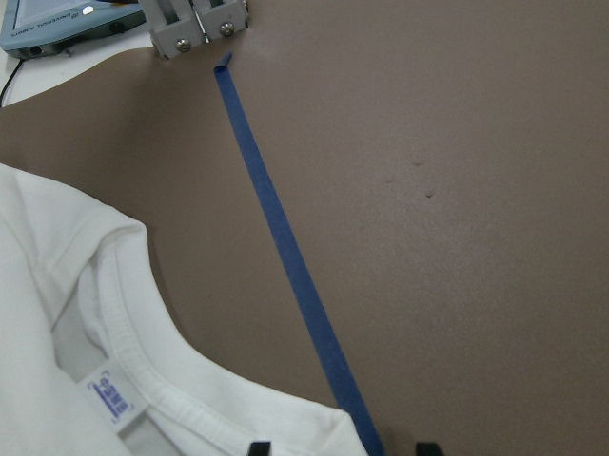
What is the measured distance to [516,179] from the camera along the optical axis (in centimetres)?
21.2

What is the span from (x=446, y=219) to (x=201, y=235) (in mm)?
123

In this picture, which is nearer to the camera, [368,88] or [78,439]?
[78,439]

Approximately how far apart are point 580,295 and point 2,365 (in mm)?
253

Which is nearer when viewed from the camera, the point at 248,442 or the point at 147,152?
the point at 248,442

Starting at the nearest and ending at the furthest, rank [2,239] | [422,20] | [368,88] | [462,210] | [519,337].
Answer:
[519,337] → [462,210] → [2,239] → [368,88] → [422,20]

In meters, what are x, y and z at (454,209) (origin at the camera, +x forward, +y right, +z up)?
(0.209, 0.071, 0.008)

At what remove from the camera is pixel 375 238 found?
20.9cm

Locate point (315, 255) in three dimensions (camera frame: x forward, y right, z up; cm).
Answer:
(21.0, 0.5, -1.4)

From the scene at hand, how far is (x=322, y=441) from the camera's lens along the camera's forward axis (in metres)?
0.163

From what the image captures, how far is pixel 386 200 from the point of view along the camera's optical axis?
0.719 feet

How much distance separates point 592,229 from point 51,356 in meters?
0.247

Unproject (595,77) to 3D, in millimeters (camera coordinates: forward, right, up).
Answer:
(238, 157, 81)

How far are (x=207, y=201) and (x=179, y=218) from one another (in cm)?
1.8

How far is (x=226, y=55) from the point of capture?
306 millimetres

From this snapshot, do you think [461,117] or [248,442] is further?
[461,117]

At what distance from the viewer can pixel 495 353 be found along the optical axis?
0.171 meters

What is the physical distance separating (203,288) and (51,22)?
0.512 metres

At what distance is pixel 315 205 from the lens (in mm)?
226

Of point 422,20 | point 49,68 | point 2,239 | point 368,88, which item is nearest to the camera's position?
point 2,239

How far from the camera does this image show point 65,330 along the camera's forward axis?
0.693 feet

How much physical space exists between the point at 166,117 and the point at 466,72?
188mm

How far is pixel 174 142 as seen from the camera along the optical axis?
272 millimetres
